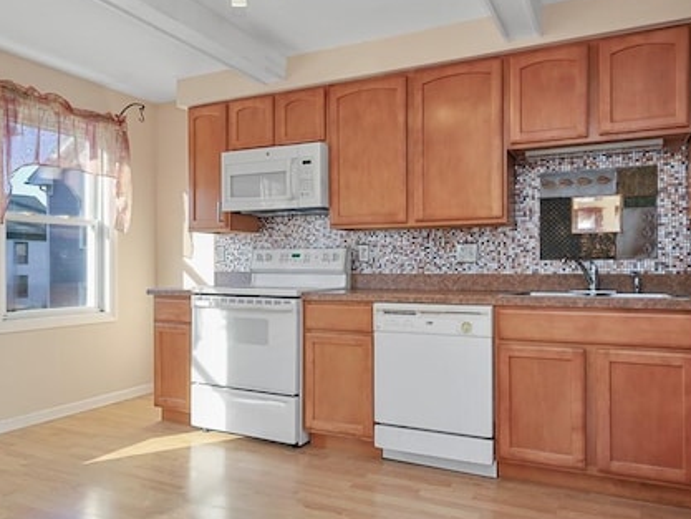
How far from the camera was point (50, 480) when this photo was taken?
107 inches

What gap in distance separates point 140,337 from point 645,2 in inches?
161

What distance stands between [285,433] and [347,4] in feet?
7.70

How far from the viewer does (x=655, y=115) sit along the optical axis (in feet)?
8.46

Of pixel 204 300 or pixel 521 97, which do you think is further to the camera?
pixel 204 300

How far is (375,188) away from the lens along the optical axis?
10.9 feet

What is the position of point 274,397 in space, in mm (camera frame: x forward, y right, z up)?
(3207, -410, -802)

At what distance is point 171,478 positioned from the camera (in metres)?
2.71

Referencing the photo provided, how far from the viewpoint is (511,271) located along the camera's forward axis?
125 inches

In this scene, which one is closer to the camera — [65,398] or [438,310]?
[438,310]

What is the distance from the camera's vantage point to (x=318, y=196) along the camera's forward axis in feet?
11.3

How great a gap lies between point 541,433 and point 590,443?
0.22 m

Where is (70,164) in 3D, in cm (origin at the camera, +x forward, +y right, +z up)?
(392, -189, 65)

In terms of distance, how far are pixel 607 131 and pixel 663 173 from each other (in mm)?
442

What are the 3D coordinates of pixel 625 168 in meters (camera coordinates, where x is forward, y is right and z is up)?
(2.91, 1.50, 0.49)

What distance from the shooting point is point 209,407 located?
3.45m

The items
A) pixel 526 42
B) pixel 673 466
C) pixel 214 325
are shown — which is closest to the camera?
pixel 673 466

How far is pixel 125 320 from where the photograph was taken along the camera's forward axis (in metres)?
4.44

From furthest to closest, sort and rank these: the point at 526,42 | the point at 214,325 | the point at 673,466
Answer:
the point at 214,325
the point at 526,42
the point at 673,466

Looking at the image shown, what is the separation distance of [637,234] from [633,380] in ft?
2.92

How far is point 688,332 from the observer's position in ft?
7.38

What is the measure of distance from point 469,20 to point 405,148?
0.76 meters
